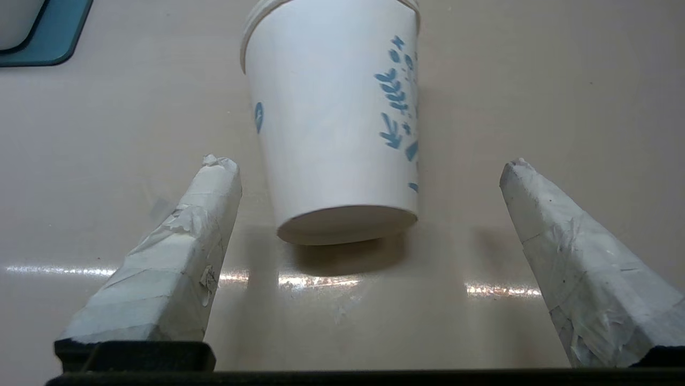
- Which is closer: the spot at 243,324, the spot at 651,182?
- The spot at 243,324.
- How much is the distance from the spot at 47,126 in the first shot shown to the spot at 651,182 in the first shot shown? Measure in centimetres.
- Approximately 29.5 centimeters.
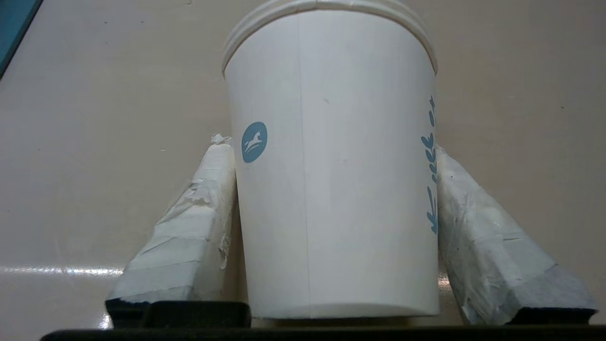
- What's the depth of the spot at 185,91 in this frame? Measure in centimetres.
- Approximately 15.6 centimeters.
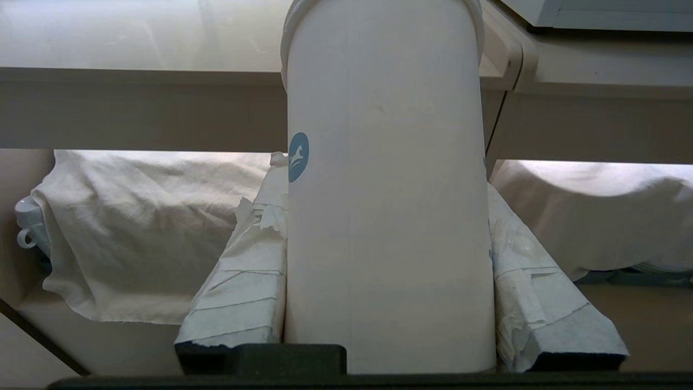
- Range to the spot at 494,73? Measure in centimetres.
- Approximately 35.6 centimeters.
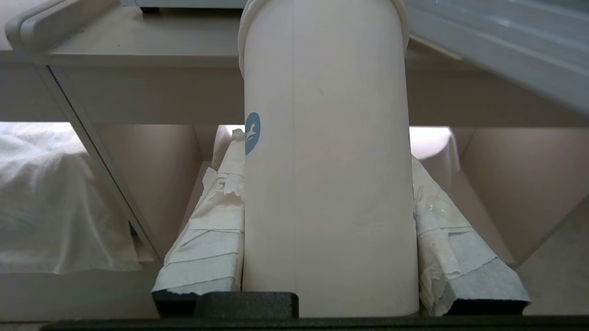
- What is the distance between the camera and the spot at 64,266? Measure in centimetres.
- Approximately 68.3 centimeters.
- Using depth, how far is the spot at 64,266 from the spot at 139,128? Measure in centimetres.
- Approximately 40.7 centimeters.
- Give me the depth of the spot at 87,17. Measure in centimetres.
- Approximately 41.4 centimeters.
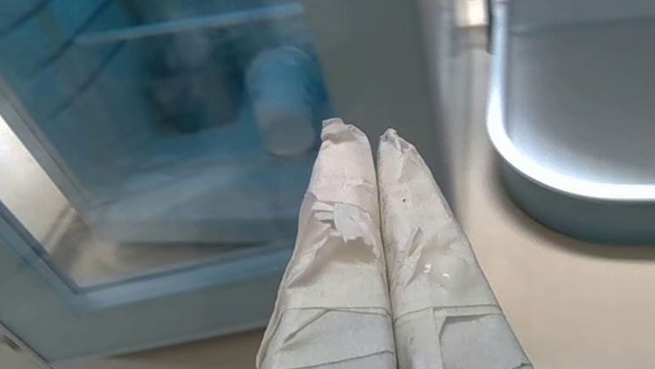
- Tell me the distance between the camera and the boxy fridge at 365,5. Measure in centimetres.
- Approximately 30.7 centimeters.
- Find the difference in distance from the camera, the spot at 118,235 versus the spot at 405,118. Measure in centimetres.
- Approximately 23.6 centimeters.
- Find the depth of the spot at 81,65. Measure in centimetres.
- Approximately 53.6 centimeters.
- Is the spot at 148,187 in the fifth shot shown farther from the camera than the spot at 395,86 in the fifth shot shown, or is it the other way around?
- The spot at 148,187 in the fifth shot shown.
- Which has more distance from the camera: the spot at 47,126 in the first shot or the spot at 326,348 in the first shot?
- The spot at 47,126 in the first shot.
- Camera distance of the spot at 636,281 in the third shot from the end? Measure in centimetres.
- Approximately 75.3 centimeters.
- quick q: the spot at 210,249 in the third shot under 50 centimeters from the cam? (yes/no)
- No.
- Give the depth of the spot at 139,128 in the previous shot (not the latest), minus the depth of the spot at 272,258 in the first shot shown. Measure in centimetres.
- 40.8 centimeters.
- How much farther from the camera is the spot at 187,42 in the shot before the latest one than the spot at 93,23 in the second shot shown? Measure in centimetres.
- 18.5 centimeters.
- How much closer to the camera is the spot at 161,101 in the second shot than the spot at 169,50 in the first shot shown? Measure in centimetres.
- 4.4 centimeters.
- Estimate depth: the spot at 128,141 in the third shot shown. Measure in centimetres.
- Approximately 42.1 centimeters.
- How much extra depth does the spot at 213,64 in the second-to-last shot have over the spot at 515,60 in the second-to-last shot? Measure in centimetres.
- Approximately 9.9 centimeters.
